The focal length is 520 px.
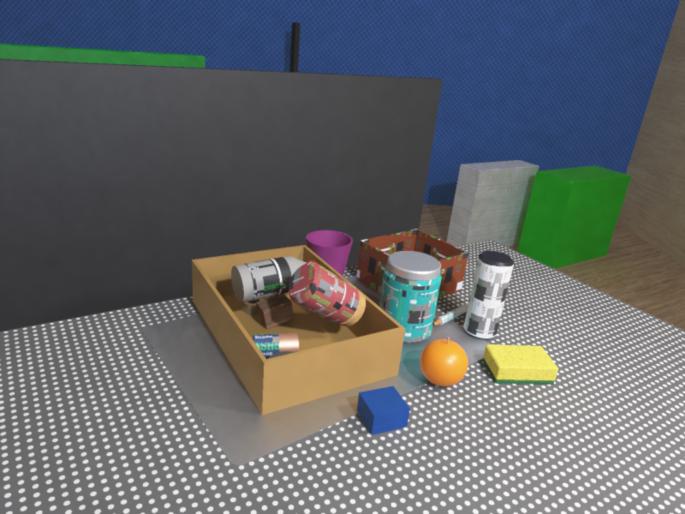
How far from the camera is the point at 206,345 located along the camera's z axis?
29.32 inches

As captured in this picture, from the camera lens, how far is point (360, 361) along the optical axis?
67.3 centimetres

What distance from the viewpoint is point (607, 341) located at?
0.860 metres

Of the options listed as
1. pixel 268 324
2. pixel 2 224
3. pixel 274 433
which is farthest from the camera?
pixel 2 224

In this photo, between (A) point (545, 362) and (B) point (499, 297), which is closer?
(A) point (545, 362)

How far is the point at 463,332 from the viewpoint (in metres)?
0.842

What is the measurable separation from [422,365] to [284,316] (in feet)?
0.739

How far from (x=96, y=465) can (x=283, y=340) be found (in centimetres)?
26.8

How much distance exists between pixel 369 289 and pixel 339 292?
24.8 cm

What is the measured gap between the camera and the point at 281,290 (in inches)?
31.03

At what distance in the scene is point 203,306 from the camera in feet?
2.629

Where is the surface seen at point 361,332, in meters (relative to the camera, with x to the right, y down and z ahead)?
(0.029, 0.114, 0.781)

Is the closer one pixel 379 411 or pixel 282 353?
pixel 379 411

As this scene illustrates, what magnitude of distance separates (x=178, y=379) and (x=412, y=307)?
13.33 inches

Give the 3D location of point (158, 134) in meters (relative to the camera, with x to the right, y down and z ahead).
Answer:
(-0.355, -0.237, 1.008)

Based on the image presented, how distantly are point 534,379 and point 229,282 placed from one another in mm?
495

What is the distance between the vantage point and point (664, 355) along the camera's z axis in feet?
2.743

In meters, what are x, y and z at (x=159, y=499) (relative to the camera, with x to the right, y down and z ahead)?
(-0.176, 0.234, 0.504)

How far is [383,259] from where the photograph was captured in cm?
91.8

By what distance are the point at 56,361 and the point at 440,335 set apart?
54.9 cm

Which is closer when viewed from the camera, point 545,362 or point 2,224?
point 545,362

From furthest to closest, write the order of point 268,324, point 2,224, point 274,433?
point 2,224, point 268,324, point 274,433

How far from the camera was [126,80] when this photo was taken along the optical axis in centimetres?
94.1
